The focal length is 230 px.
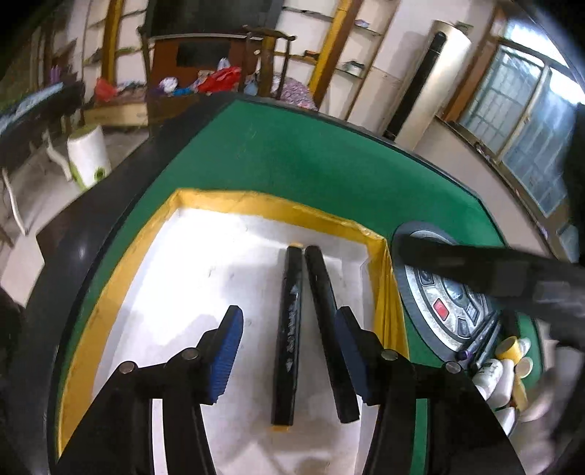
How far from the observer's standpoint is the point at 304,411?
0.112m

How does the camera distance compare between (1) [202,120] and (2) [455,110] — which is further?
(2) [455,110]

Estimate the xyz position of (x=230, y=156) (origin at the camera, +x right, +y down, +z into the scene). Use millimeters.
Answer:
(-72, -119, 256)

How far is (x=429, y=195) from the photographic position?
36.5 cm

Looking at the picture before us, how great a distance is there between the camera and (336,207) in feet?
0.812

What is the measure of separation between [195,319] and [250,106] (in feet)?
1.420

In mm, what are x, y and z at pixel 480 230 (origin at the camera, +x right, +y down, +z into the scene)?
(440, -51, 377)

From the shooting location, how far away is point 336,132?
0.404 m

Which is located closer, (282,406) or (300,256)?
(282,406)

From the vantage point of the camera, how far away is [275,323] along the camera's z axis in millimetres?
143

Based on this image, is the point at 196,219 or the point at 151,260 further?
the point at 196,219

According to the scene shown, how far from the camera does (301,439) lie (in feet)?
0.330

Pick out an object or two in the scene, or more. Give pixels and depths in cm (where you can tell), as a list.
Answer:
- green worktop (311, 153): 31.3 cm
- all-black marker (331, 329)

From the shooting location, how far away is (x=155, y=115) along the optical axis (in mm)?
860

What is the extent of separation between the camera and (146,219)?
169mm

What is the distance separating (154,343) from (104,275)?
0.072 metres

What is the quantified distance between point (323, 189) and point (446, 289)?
196mm

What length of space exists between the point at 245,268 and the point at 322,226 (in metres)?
0.068
